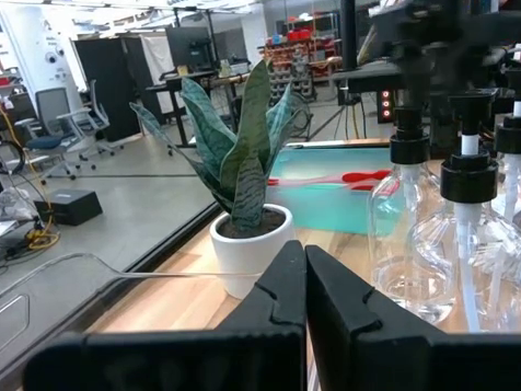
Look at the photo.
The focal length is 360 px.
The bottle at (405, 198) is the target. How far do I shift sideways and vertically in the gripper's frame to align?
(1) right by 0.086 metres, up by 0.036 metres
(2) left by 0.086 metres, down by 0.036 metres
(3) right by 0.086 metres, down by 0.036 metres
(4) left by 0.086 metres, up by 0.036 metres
3
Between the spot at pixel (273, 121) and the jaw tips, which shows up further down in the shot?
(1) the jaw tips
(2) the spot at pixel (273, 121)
1
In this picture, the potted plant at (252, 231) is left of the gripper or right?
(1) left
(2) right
1
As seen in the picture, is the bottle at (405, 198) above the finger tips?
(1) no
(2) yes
2
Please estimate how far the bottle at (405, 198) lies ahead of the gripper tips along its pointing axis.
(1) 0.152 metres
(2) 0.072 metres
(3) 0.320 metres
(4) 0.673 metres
1
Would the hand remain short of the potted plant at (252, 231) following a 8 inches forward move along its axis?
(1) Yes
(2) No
1
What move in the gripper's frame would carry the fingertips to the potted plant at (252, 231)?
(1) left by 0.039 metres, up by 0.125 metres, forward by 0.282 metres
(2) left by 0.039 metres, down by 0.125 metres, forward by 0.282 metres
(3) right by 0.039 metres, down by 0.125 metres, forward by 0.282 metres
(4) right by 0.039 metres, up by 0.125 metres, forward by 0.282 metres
2
